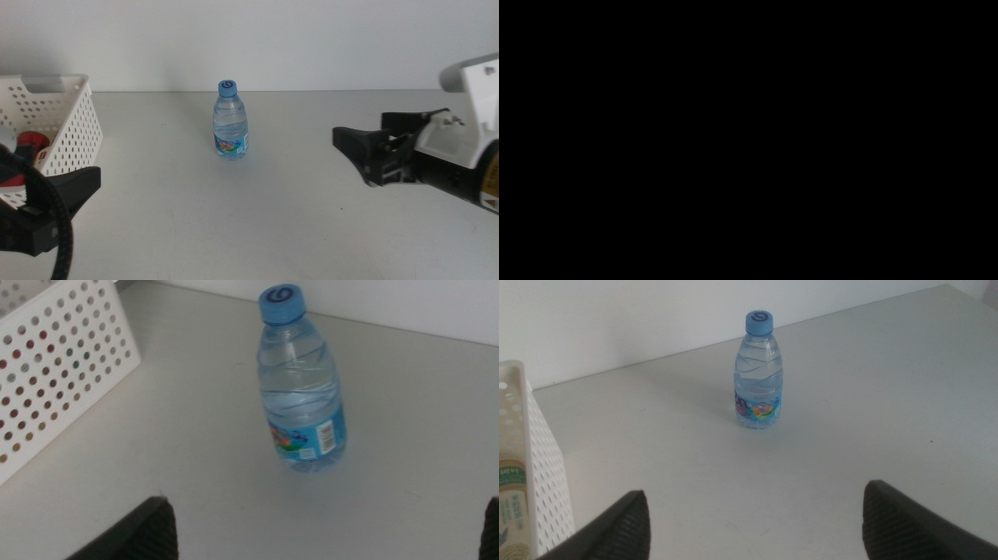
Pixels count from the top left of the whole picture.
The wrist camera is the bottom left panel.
What is the Euclidean distance from the gripper fingertips to the bottle seen at <302, 386> in centimetres?
Answer: approximately 27.0 centimeters
